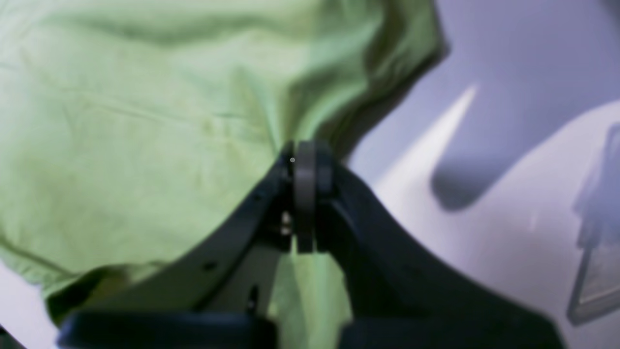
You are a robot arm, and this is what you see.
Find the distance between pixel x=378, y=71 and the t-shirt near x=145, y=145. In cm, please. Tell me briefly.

Estimated: 19.3cm.

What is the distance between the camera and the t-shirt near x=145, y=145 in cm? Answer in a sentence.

Its depth is about 21.9cm.

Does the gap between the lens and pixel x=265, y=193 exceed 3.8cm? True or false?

True

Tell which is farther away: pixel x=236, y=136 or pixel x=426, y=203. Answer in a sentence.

Pixel x=236, y=136, it's more distant.

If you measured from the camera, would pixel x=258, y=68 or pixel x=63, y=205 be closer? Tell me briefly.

Pixel x=258, y=68, I think.

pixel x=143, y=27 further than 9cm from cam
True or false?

True

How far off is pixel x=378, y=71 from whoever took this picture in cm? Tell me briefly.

18.1cm or so.

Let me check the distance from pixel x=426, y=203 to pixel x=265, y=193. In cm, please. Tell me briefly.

About 12.9cm apart.

